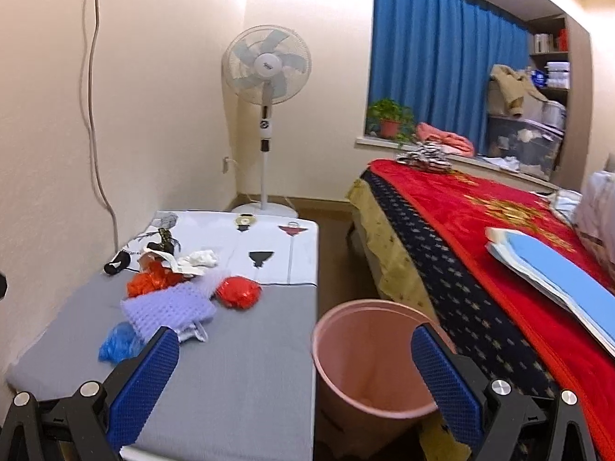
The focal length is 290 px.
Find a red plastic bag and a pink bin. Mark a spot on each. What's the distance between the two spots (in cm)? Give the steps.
Red plastic bag: pixel (236, 293), depth ≈ 48.4 cm
Pink bin: pixel (372, 393), depth ≈ 56.7 cm
Gap in the image plane ≈ 37.0 cm
Depth gap = 56.7 − 48.4 = 8.3 cm
Straight-line distance = √(gap in the image plane² + depth gap²) = √(37.0² + 8.3²) = 37.9 cm
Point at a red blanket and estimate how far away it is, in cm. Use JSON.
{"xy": [457, 205], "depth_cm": 66.4}
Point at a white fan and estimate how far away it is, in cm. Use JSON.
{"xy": [267, 65], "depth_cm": 114.8}
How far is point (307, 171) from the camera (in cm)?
177.0
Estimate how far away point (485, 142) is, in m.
2.081
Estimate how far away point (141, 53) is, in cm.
52.9
